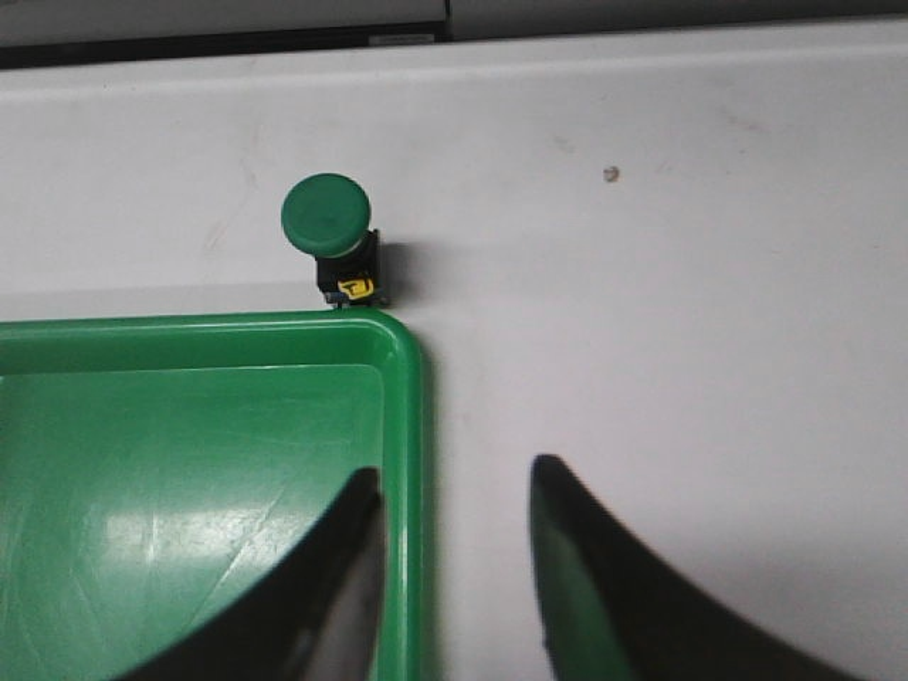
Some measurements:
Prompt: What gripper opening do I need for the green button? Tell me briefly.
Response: My estimate is 3.7 cm.

